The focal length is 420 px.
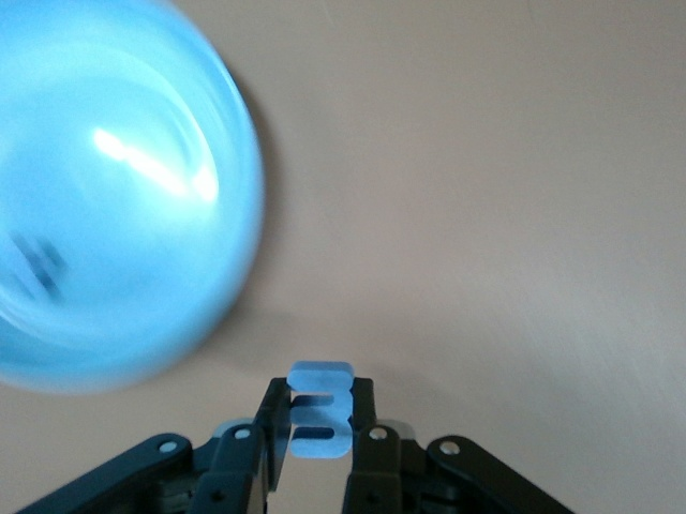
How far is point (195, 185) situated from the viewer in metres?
0.213

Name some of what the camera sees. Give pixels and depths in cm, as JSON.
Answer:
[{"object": "blue letter", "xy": [319, 412], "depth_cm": 14.5}]

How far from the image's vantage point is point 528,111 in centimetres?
21.8

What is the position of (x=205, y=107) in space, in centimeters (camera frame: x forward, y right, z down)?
(20.6, -7.0, -7.7)

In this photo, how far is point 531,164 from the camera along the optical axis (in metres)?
0.218

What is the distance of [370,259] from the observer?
220 millimetres

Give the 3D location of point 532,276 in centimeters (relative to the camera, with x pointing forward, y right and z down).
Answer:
(21.8, 9.8, 0.8)

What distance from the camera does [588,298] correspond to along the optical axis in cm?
21.8

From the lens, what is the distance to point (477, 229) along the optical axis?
0.717 feet

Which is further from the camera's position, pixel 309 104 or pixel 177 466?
pixel 309 104

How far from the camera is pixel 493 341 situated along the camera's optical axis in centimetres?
21.9

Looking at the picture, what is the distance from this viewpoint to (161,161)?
0.215 m

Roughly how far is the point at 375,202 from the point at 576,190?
10.6 cm

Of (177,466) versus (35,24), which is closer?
(177,466)

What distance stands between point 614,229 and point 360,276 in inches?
5.37

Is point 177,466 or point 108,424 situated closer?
point 177,466

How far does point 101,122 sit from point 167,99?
39 mm

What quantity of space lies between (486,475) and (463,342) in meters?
0.125
